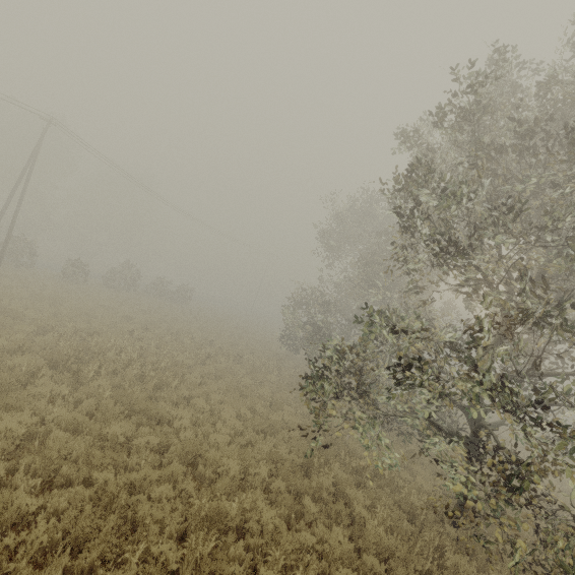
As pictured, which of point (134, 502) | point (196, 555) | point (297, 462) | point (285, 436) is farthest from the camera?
point (285, 436)

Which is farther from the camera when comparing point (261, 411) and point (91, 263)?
point (91, 263)

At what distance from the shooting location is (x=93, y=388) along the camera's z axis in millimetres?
10478

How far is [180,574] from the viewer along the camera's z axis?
214 inches

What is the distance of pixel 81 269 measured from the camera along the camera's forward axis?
30527 millimetres

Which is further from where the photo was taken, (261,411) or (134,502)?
(261,411)

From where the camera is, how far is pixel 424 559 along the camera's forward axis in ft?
25.0

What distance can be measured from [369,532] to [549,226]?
24.2 feet

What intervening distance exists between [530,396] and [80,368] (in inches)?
573

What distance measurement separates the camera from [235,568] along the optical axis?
5884mm

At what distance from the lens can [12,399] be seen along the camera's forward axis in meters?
8.11

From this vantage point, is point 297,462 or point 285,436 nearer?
point 297,462

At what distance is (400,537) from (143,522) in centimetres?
553

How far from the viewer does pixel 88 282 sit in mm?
33345

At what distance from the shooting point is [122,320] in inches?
821

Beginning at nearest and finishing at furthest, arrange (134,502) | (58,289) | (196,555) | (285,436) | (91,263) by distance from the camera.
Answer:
(196,555) < (134,502) < (285,436) < (58,289) < (91,263)

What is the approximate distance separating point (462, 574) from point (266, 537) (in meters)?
4.42

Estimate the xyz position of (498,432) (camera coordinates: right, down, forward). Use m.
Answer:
(15.77, 10.78, 24.41)

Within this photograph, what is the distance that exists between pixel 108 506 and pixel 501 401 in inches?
285

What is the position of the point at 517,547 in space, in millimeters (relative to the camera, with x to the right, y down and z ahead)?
(3930, 4418, 5641)

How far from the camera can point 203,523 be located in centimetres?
649

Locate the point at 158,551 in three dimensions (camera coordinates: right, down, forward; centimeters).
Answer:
(-207, 425, 546)
